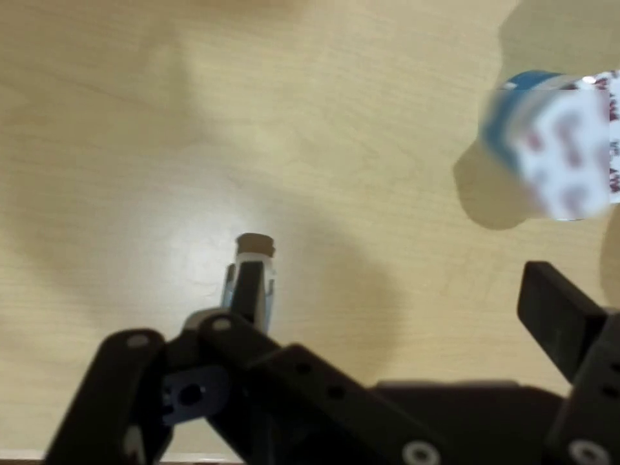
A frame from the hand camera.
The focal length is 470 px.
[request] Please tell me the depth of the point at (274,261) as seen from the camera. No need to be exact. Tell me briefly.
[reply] Maybe 40 cm.
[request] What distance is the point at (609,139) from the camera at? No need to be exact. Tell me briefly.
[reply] Roughly 29 cm.
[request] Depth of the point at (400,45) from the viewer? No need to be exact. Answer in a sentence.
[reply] I'd estimate 33 cm.
